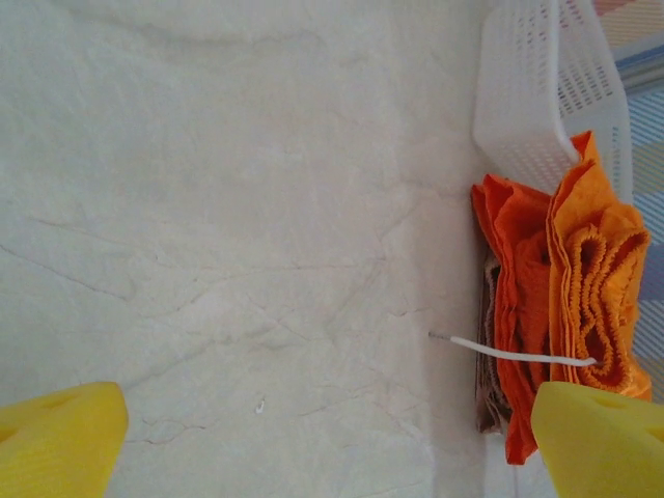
(1) Please tell me the depth of the basket @ (540,93) as seen from the camera.
Options: 0.192 m | 0.398 m
Solution: 0.398 m
(2) Please tell me the depth of the orange shorts @ (560,280) as seen from the camera.
Options: 0.372 m | 0.240 m | 0.577 m | 0.155 m
Solution: 0.372 m
(3) Please tell me the depth of the surface at (100,399) as seen from the camera.
Options: 0.084 m | 0.124 m
Solution: 0.084 m
(4) Please tell me the depth of the surface at (408,450) as seen from the camera.
Options: 0.347 m | 0.081 m | 0.167 m | 0.039 m
Solution: 0.347 m
(5) Please tell me the depth of the surface at (105,475) as seen from the camera.
Options: 0.087 m | 0.141 m
Solution: 0.087 m
